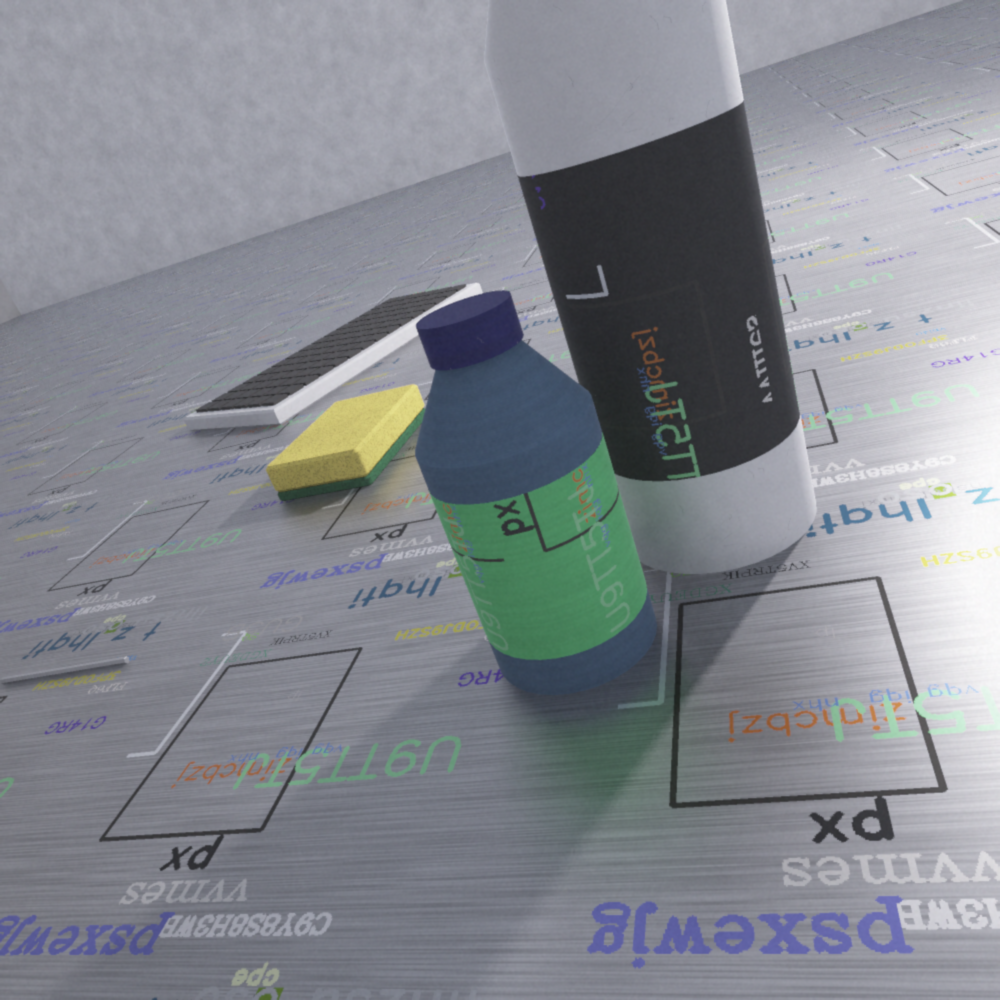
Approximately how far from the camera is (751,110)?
1.610 metres

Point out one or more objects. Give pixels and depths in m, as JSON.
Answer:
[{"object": "bottle", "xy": [529, 503], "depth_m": 0.247}, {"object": "keyboard", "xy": [324, 363], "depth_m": 0.756}]

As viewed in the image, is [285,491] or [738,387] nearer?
[738,387]

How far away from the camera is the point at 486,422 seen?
24.2 centimetres

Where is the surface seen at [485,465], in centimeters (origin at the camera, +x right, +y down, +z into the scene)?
(-0.4, -1.0, 24.2)

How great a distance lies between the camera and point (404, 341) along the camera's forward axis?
0.794 metres

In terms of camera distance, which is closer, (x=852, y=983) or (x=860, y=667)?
(x=852, y=983)

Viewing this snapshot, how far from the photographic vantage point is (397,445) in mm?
536

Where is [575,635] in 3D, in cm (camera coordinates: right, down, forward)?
(2.4, 4.3, 26.7)

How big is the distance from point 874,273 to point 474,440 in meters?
0.417

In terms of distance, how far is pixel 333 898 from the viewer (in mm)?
232

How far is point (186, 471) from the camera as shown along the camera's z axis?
65.3cm

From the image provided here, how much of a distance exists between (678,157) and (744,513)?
4.80 inches

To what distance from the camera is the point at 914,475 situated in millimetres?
326

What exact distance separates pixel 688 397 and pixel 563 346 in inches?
14.02

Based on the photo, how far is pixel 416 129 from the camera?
283.0 cm

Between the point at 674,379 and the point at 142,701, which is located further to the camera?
the point at 142,701

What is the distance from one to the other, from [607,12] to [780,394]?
0.133 metres
